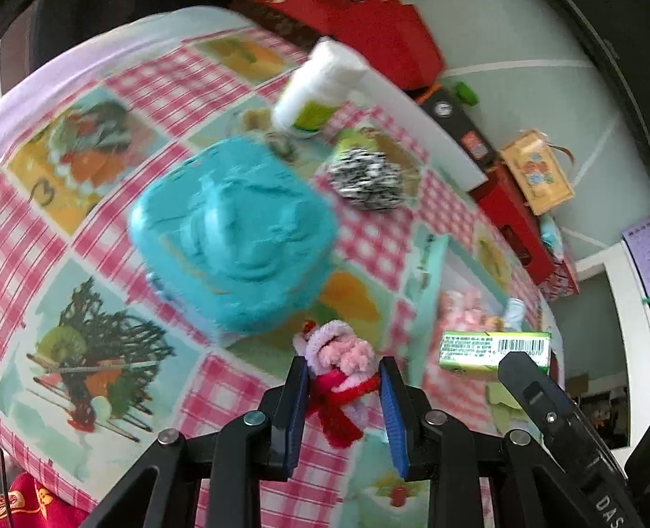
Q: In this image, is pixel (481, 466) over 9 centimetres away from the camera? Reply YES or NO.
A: NO
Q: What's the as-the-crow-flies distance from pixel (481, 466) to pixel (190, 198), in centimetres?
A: 13.4 centimetres
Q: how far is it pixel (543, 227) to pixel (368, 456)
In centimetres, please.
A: 73.2 centimetres
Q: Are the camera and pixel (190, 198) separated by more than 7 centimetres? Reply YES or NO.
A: YES
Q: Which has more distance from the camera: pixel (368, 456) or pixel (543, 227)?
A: pixel (543, 227)
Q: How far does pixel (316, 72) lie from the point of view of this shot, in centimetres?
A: 21.0 centimetres
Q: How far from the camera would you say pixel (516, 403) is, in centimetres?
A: 25.6 centimetres
